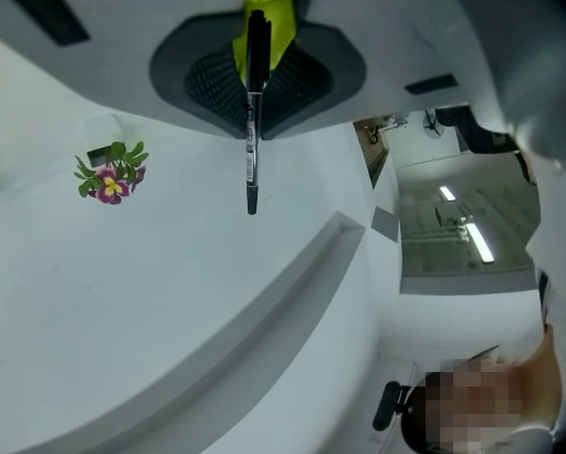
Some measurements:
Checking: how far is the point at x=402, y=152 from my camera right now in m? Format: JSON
{"estimate_m": 3.990}
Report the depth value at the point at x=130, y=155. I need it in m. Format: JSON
{"estimate_m": 0.187}
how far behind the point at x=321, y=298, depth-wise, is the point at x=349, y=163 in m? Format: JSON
{"estimate_m": 0.303}
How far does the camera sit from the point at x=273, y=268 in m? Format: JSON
{"estimate_m": 0.628}
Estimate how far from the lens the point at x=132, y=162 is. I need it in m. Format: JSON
{"estimate_m": 0.194}
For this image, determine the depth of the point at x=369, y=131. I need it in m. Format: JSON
{"estimate_m": 2.760}
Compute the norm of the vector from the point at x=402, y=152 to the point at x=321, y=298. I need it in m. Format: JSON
{"estimate_m": 5.162}
